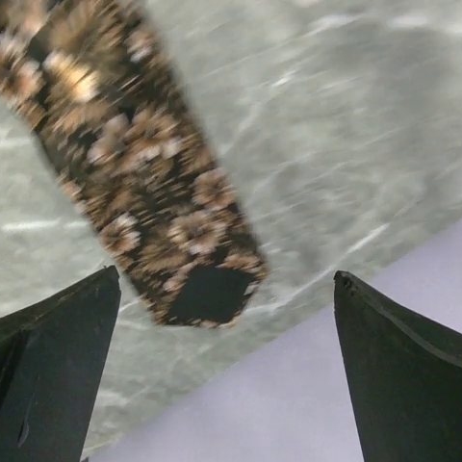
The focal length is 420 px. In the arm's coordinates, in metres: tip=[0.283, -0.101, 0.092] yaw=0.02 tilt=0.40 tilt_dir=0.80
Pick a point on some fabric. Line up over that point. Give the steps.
Fabric: at (68, 57)
Going straight down, the gripper lands at: (183, 179)
Offset right in the picture ≈ -0.042 m
Offset up in the picture ≈ 0.063 m
Picture right, in the arm's axes = (cos(yaw), sin(yaw)) = (cos(0.02), sin(0.02)) = (1.000, 0.020)
Picture up, in the arm's axes = (-sin(yaw), cos(yaw)) = (-0.020, 1.000)
Move = offset right · picture right + offset up · picture up = -0.042 · (1.000, 0.020) + 0.063 · (-0.020, 1.000) = (-0.043, 0.062) m
New position = tip + move = (0.283, -0.101) + (-0.043, 0.062) = (0.240, -0.039) m
Length of the move = √((-0.043)² + 0.062²) = 0.075 m
Lined up to begin with (within 0.02 m)? 0.075 ≥ 0.02, so no
